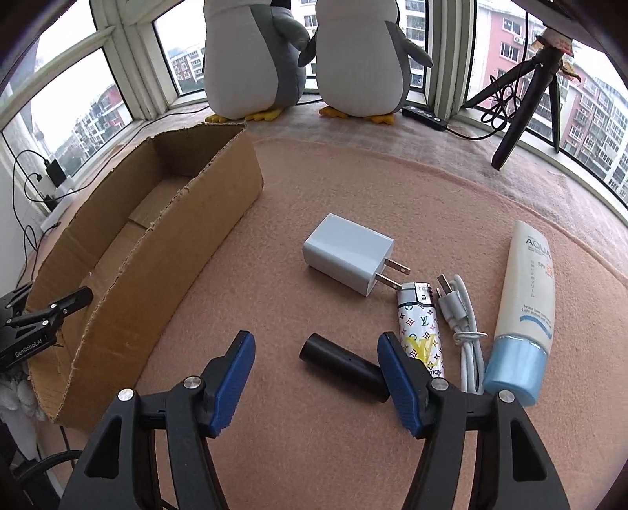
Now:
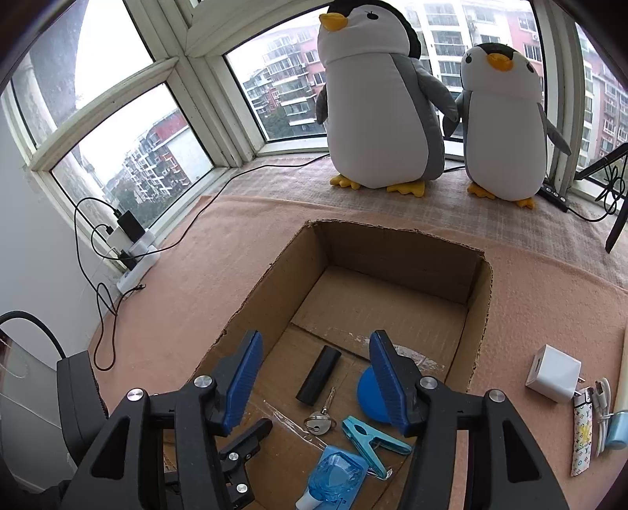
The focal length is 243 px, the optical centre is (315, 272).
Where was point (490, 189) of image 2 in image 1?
[339, 108]
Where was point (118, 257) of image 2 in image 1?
[42, 200]
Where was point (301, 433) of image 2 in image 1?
hidden
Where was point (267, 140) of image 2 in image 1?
[179, 94]
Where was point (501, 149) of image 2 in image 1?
[344, 67]
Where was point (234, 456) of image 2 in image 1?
[54, 303]
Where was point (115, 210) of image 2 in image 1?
[45, 160]
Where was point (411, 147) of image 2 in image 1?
[261, 78]
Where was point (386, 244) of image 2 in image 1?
[190, 142]
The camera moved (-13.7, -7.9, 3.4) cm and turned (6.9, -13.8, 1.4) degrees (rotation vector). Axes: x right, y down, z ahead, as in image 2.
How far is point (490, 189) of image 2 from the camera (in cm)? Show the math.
In image 1: (339, 108)
Lens distortion: too large to triangulate
Depth ≈ 24.5 cm
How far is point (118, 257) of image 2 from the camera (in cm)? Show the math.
In image 1: (42, 200)
Lens distortion: too large to triangulate
Depth ≈ 37.8 cm
